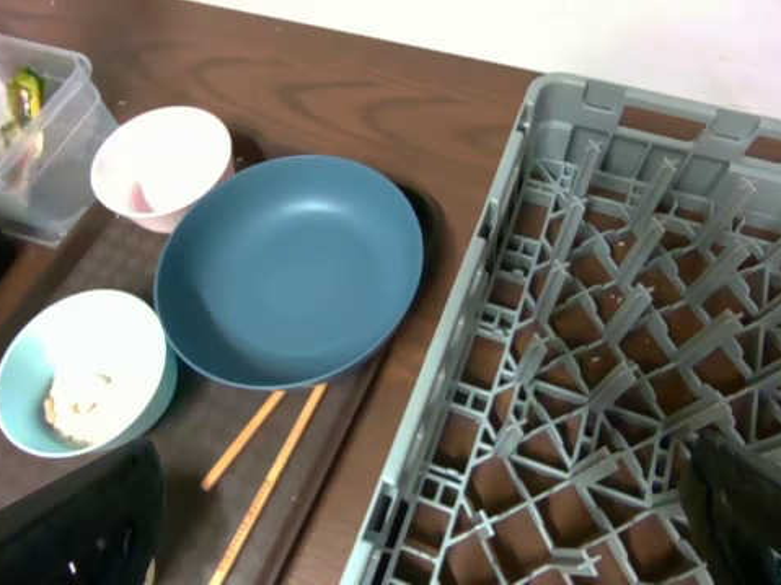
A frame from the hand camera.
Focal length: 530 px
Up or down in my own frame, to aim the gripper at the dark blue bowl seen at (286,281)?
Down
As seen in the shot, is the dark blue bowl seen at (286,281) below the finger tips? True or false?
False
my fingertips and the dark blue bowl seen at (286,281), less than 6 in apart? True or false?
False
